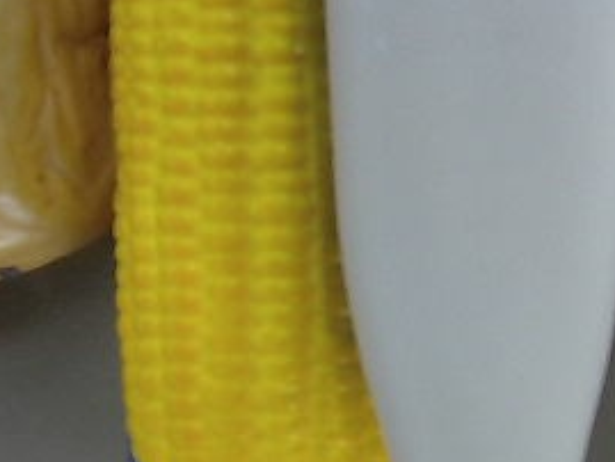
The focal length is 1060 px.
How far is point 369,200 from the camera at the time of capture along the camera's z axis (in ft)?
0.40

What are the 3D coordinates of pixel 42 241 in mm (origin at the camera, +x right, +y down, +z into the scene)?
(-44, 2, 180)

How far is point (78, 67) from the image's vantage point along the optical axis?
177mm

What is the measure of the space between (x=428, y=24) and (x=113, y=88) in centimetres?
6.4

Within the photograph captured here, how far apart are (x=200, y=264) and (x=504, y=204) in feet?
0.17

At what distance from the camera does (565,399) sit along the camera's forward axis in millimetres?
116

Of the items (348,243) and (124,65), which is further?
(124,65)

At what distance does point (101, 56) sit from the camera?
178 millimetres

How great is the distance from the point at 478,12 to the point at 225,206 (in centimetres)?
5.1

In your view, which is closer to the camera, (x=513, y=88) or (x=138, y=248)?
(x=513, y=88)

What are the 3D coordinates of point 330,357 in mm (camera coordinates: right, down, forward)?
(3, 18, 151)

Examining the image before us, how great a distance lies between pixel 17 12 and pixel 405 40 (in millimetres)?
81

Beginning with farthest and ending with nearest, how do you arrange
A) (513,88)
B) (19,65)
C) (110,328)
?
(110,328), (19,65), (513,88)

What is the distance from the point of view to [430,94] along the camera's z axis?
0.12 m

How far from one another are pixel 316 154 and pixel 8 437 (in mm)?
114

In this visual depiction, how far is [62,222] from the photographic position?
0.18m

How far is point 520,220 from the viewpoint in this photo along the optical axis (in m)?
0.12

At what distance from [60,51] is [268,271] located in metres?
0.05

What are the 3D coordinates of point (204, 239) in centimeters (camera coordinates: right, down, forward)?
(-1.4, 0.1, 15.2)

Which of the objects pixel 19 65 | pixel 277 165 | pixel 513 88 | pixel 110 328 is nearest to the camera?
pixel 513 88

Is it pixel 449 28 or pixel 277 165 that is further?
pixel 277 165

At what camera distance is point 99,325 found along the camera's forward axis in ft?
0.71

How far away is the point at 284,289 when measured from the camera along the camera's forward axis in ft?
0.49
